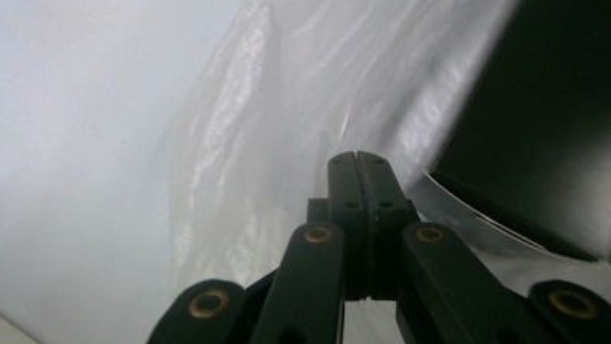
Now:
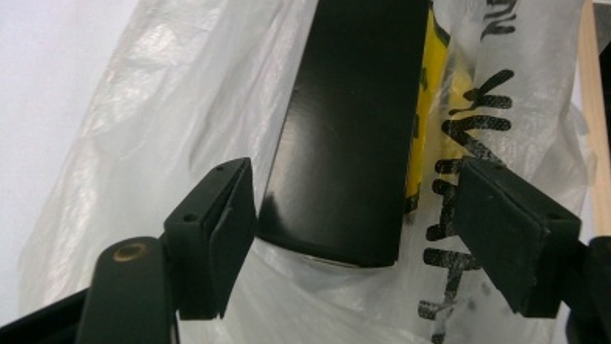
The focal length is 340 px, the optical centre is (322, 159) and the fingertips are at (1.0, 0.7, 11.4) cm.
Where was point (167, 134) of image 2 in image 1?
[333, 24]
